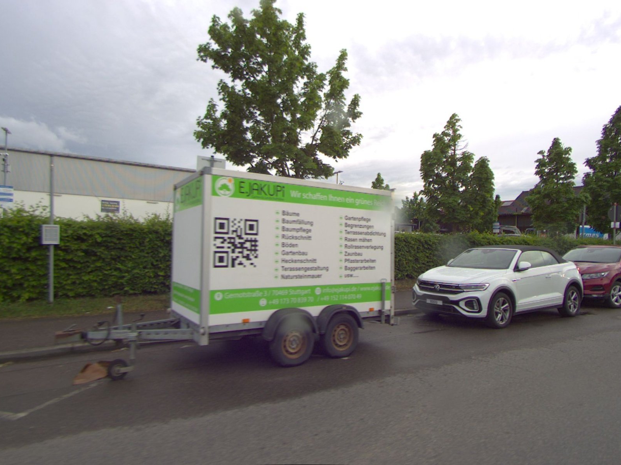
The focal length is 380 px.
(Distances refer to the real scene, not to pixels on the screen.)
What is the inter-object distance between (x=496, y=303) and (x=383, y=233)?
9.81ft

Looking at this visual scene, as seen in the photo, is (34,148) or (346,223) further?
(34,148)

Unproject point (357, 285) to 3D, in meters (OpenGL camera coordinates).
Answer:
(0.68, -0.73, -5.54)

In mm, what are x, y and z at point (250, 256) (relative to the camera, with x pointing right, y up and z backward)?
(-731, -281, -4681)

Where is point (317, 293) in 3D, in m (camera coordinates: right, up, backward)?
(0.09, -0.79, -5.14)

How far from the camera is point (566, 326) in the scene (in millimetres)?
7027

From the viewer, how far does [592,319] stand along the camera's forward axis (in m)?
7.92

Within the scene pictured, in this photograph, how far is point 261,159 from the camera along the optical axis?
36.0 ft

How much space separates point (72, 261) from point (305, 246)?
5.48 m

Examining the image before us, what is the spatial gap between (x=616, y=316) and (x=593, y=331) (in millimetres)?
2172

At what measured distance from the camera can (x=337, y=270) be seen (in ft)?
17.6

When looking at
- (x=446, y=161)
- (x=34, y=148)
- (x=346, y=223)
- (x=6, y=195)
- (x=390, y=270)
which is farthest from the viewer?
(x=34, y=148)

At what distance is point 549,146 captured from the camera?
18140 mm

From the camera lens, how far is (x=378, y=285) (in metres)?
5.74

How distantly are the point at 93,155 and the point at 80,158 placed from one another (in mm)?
1211

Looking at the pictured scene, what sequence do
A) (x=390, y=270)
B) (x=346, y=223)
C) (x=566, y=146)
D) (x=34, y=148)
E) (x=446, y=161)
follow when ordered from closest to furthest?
(x=346, y=223) → (x=390, y=270) → (x=446, y=161) → (x=566, y=146) → (x=34, y=148)

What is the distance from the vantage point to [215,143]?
11225 millimetres

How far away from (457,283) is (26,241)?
27.0ft

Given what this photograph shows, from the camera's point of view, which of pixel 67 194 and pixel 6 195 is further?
pixel 67 194

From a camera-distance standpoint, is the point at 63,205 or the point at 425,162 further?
the point at 63,205

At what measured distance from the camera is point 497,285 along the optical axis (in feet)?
23.6

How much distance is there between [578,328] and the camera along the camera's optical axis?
6.92 metres

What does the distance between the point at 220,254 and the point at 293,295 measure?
3.62 ft
